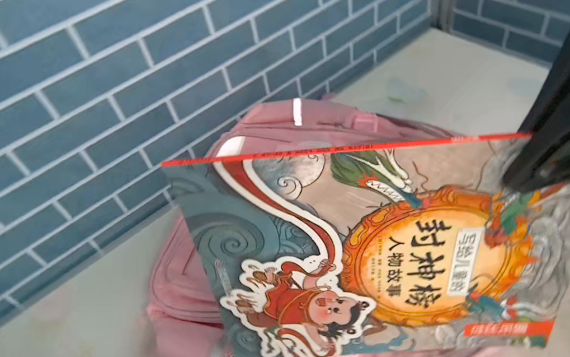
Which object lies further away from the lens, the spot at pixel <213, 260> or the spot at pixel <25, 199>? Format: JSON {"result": "spot at pixel <25, 199>"}
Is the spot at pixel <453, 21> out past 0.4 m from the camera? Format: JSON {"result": true}
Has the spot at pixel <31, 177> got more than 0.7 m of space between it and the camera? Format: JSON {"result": false}
